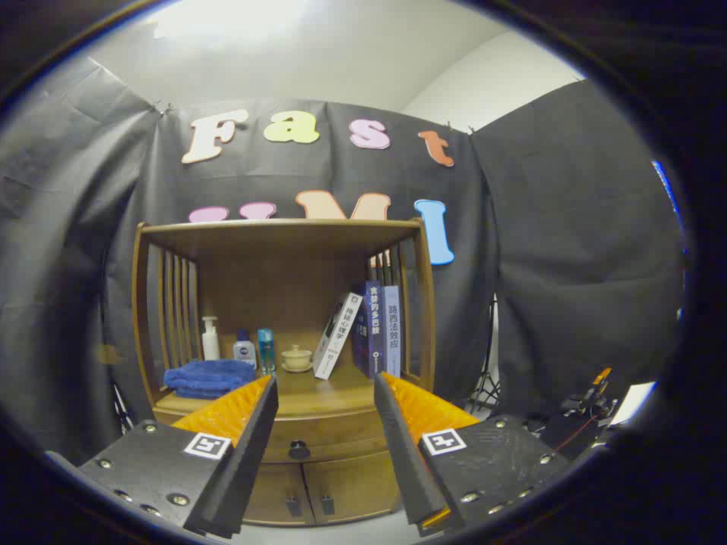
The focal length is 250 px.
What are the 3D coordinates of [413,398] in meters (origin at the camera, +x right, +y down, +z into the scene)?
(0.028, 0.073, 0.111)

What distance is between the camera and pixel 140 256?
310mm

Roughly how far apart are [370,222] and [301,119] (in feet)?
3.029

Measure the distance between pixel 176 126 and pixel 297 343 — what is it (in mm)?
1229

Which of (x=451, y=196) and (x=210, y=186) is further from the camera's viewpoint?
(x=451, y=196)

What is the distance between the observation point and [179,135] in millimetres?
700

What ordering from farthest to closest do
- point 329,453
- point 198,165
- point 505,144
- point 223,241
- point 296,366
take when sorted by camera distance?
point 505,144 > point 198,165 > point 296,366 > point 223,241 > point 329,453

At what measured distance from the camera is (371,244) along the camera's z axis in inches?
24.51

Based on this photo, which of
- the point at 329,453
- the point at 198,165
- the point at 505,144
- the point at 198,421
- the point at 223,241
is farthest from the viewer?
the point at 505,144

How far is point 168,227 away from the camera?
1.106 ft

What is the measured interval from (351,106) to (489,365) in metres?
1.766

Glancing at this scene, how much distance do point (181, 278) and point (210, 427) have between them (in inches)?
23.36

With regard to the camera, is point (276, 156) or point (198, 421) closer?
point (198, 421)

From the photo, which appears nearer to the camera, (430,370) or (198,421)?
(198,421)

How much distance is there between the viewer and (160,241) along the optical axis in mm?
378

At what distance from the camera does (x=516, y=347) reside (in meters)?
0.981

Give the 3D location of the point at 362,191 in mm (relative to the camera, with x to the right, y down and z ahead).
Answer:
(4, -366, 938)

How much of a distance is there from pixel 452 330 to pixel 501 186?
2.863 ft

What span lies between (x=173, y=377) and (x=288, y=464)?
0.299 meters

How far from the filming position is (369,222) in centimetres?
45.9

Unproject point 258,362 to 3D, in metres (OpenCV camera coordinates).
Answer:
(-0.298, 0.300, 0.630)

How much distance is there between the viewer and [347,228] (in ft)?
1.540

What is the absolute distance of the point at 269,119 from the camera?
880mm
